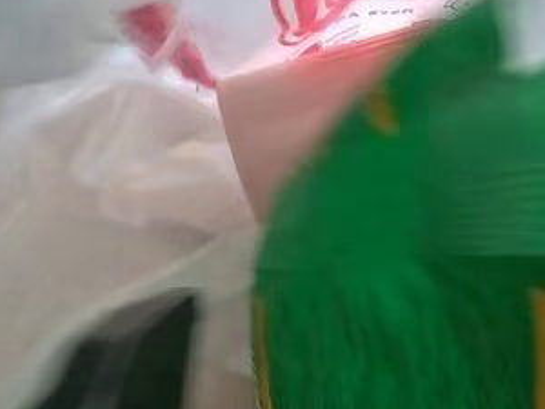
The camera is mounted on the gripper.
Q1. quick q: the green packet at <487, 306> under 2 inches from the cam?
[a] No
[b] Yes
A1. a

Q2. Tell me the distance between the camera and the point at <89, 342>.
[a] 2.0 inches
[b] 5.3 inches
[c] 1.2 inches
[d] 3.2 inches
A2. d

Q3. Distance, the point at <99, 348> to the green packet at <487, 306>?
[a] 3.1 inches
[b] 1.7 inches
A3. b

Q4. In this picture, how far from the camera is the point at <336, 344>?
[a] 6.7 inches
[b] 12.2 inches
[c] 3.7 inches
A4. c

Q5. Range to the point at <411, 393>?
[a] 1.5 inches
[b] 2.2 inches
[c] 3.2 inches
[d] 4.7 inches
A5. c

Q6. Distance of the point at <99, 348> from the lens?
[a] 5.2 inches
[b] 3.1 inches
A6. b

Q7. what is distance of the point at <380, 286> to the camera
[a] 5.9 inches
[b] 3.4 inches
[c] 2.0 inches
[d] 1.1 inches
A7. b

